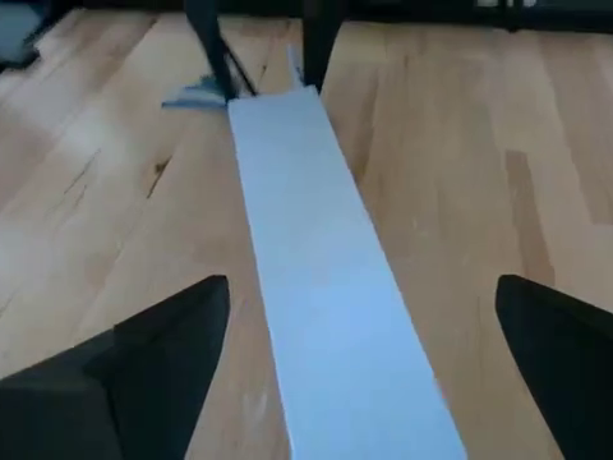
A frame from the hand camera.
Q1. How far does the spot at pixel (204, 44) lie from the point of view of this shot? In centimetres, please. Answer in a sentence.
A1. Seen from the camera, the spot at pixel (204, 44) lies at a depth of 22.6 centimeters.

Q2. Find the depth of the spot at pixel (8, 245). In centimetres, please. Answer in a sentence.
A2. The photo places the spot at pixel (8, 245) at a depth of 24.9 centimeters.

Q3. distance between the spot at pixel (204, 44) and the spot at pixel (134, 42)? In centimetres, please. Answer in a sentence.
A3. The distance of the spot at pixel (204, 44) from the spot at pixel (134, 42) is about 20.9 centimeters.

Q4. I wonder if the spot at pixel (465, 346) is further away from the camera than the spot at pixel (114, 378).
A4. Yep.

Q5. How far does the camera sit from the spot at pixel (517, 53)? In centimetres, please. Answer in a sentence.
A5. In camera coordinates, the spot at pixel (517, 53) has a depth of 34.1 centimeters.

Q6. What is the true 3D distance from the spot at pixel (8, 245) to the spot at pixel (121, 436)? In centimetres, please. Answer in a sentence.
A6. The actual distance between the spot at pixel (8, 245) and the spot at pixel (121, 436) is close to 23.5 centimeters.

